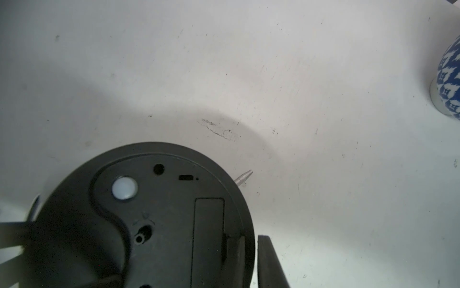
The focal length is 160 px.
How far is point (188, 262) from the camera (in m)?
0.094
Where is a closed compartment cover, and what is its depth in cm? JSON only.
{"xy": [209, 237], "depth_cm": 9.6}
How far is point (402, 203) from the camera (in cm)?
16.6
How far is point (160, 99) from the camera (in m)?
0.140
